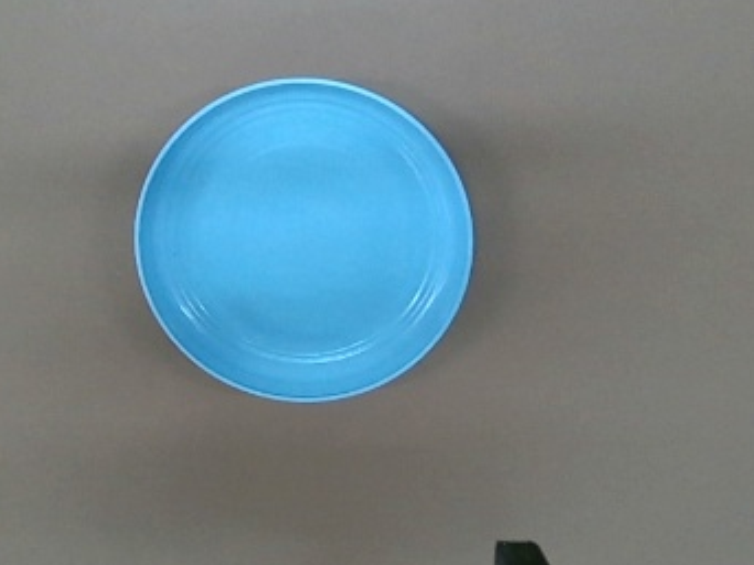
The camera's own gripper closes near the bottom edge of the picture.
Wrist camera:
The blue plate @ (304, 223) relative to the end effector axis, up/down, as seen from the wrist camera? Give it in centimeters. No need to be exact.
Measured in the wrist cam image, the blue plate's vertical distance from the end effector's aim line is 4cm up.

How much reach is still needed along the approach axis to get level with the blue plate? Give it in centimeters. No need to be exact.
The blue plate lies ahead of the gripper tips, along the gripper axis, by 36cm.

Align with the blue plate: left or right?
To bring the tool in line with the blue plate, nudge it right.

